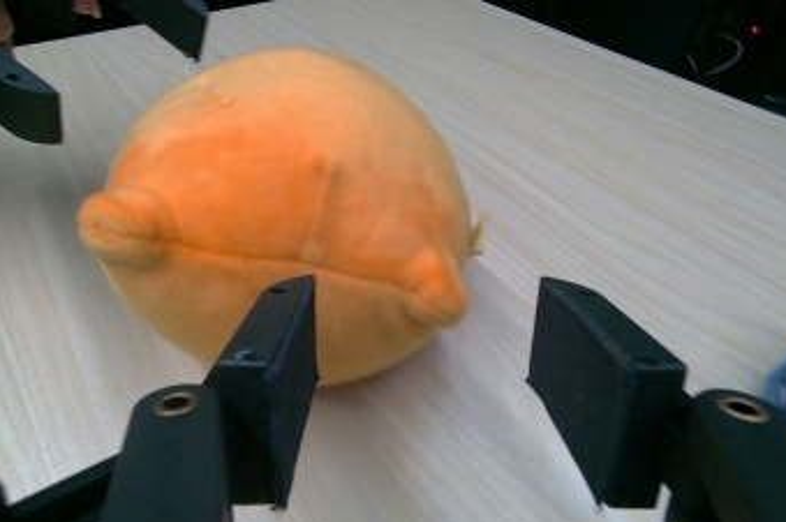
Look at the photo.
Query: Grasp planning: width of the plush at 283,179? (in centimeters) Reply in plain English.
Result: The width across the plush at 283,179 works out to 10.5 centimeters.
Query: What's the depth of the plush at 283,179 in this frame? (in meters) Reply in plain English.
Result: From the lens, the plush at 283,179 is about 0.132 meters away.
